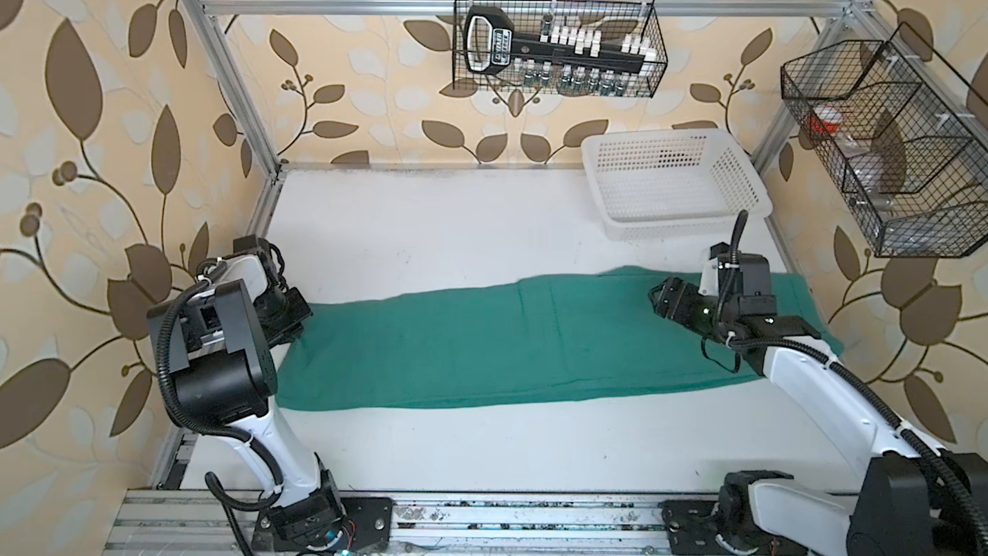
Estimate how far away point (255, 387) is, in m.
0.50
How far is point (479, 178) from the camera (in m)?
1.23
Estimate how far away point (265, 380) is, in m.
0.52
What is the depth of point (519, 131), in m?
1.19
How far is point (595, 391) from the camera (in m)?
0.89
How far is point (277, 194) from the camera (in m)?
1.19
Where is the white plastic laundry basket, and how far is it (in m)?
(686, 182), 1.198 m
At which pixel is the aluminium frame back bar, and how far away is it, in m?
(214, 3), 0.927 m
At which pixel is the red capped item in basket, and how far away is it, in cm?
(825, 115), 89.0 cm
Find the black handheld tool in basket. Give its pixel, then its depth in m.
(492, 43), 0.862 m
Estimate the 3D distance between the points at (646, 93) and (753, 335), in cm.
46.5
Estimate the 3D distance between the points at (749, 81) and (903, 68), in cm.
30.9
